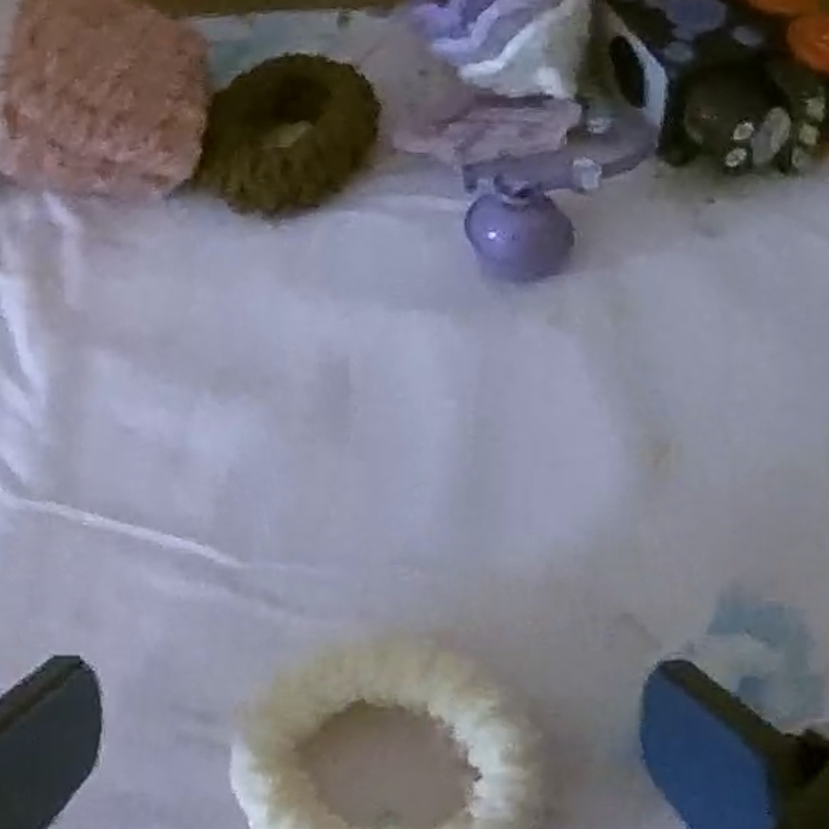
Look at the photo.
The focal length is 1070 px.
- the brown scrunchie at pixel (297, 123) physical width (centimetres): 3.5
